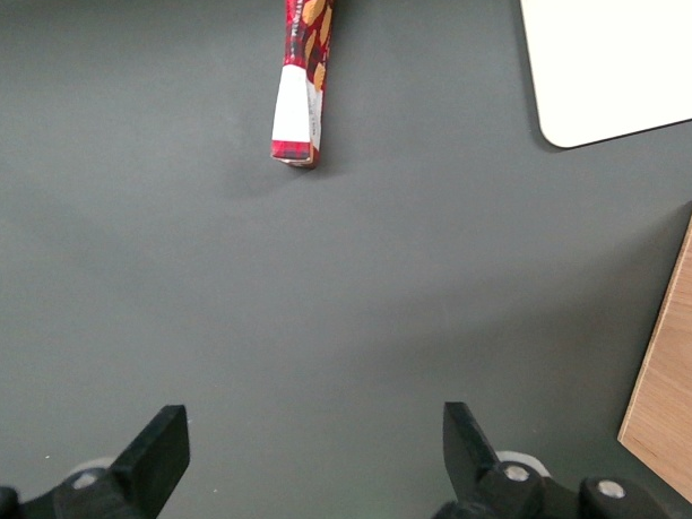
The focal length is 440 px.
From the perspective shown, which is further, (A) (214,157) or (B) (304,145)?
(A) (214,157)

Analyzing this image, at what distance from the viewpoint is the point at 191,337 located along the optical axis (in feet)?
1.92

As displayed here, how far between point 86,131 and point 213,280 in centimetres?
24.3

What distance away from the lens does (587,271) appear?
581 mm

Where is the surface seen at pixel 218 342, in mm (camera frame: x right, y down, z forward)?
(-171, 111, 587)

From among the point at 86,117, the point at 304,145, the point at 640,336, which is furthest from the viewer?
the point at 640,336

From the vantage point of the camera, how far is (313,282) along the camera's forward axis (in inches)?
22.72

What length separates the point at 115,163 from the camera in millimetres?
553

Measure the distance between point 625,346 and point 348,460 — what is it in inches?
16.31

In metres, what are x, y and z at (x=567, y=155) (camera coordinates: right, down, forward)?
(0.282, -0.133, 0.560)

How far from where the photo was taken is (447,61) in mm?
543

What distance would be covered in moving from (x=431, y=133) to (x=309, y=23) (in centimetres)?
20.1

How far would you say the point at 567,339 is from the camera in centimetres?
59.3

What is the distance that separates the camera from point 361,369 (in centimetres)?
59.4

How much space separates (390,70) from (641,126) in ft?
1.07

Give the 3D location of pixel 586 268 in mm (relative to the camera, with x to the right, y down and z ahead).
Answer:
(319, 12, 580)

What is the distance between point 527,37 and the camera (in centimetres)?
53.8

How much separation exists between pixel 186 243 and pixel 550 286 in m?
0.48

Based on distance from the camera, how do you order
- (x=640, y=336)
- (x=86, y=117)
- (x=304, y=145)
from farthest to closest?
(x=640, y=336) > (x=86, y=117) > (x=304, y=145)

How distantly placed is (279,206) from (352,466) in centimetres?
37.6

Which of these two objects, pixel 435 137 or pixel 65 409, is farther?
pixel 65 409

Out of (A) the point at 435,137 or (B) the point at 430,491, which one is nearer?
(A) the point at 435,137

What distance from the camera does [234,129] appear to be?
55.1 centimetres
